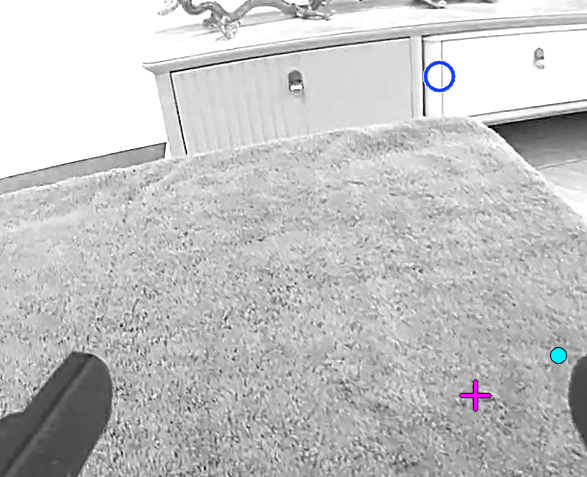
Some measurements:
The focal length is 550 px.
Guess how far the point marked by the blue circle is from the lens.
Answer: Roughly 1.251 metres.
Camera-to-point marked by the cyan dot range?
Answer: Roughly 0.266 metres.
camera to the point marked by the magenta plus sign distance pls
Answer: Roughly 0.257 metres.
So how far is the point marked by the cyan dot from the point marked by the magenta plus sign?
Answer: Roughly 0.055 metres.
